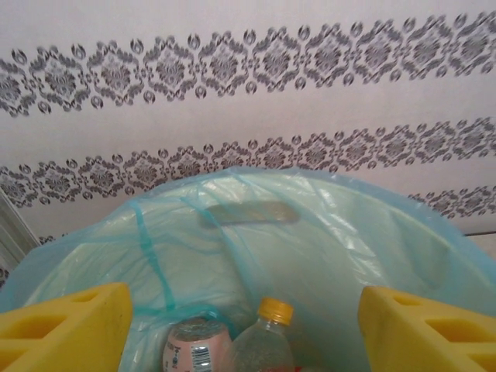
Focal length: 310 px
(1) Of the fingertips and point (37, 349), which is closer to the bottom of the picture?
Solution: point (37, 349)
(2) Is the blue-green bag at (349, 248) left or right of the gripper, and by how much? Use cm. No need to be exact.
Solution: right by 8 cm
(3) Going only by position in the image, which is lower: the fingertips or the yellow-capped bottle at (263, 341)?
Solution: the yellow-capped bottle at (263, 341)
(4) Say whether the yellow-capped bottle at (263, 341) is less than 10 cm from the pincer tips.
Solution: no
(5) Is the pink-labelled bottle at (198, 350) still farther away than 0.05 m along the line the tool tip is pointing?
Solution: yes
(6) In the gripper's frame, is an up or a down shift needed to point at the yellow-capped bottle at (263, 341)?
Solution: down
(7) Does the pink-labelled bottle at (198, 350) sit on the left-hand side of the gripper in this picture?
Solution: yes
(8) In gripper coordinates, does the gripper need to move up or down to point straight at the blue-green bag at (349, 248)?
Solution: down
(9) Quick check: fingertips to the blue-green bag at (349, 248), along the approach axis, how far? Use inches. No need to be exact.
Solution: about 5 in
